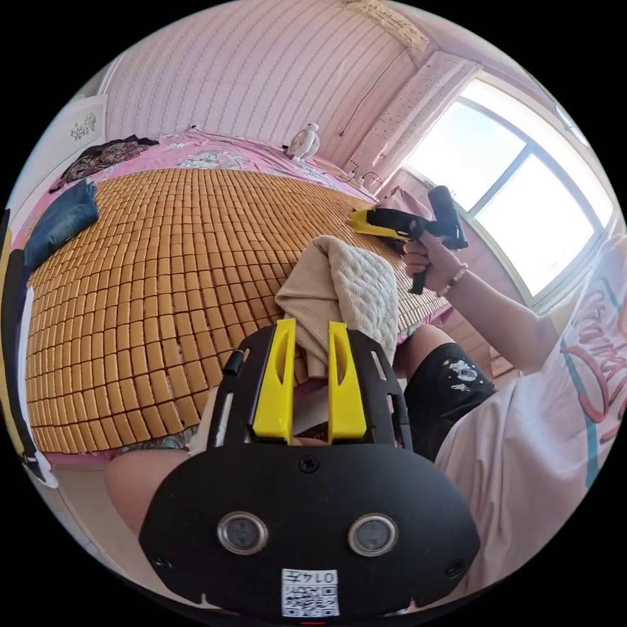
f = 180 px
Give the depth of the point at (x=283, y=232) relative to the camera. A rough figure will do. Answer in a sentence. From the lens, the point at (x=283, y=232) is about 43 cm away.
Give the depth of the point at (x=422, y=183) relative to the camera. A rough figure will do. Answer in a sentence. From the lens, the point at (x=422, y=183) is about 126 cm away.
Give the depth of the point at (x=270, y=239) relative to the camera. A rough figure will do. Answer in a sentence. From the lens, the point at (x=270, y=239) is about 39 cm away.
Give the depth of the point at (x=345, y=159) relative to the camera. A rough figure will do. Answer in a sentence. From the lens, the point at (x=345, y=159) is about 161 cm away.
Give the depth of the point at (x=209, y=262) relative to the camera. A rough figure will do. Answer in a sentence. From the lens, the point at (x=209, y=262) is about 29 cm away.
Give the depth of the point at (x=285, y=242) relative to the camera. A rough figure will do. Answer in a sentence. From the lens, the point at (x=285, y=242) is about 41 cm away.
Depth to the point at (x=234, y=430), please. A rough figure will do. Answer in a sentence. In this image, the depth of the point at (x=234, y=430) is roughly 6 cm.
